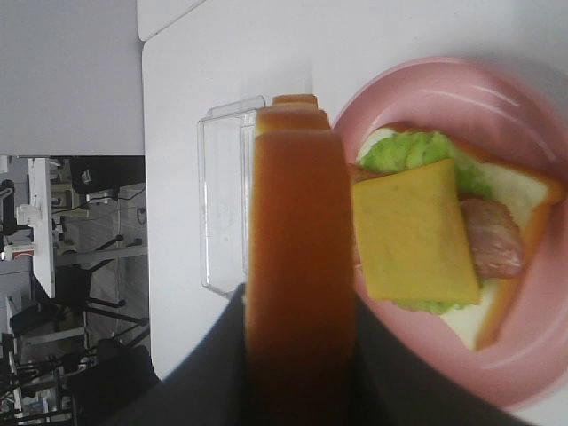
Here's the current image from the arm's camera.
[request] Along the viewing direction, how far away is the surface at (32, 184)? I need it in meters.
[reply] 2.154 m
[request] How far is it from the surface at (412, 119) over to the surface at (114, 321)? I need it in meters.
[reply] 4.184 m
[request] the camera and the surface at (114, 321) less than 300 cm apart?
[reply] No
